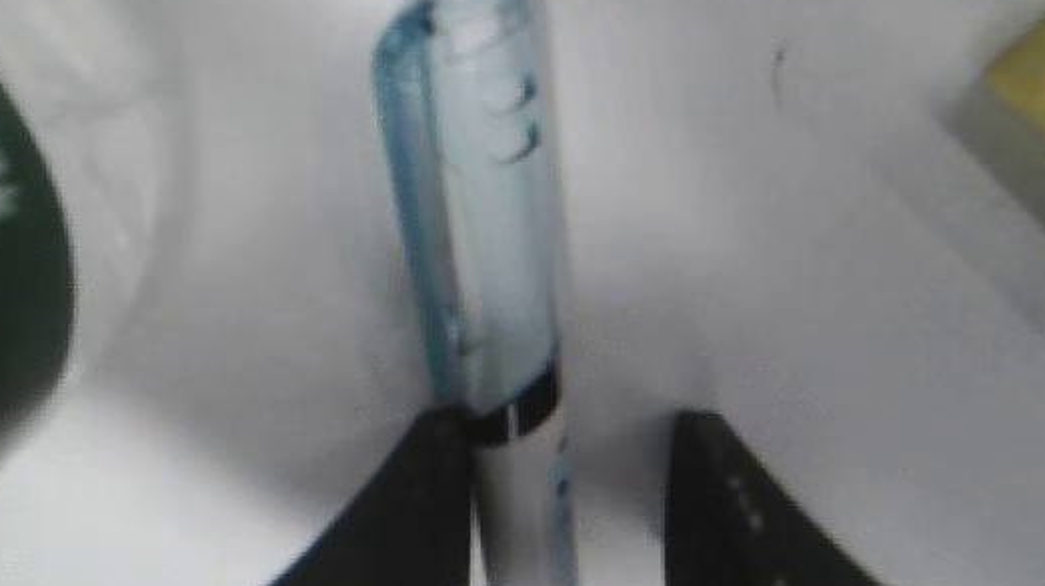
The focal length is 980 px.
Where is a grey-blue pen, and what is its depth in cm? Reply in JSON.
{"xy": [455, 65], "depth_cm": 9.6}
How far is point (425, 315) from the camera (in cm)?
11.0
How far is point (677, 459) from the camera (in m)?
0.11
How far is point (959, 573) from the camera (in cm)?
12.6
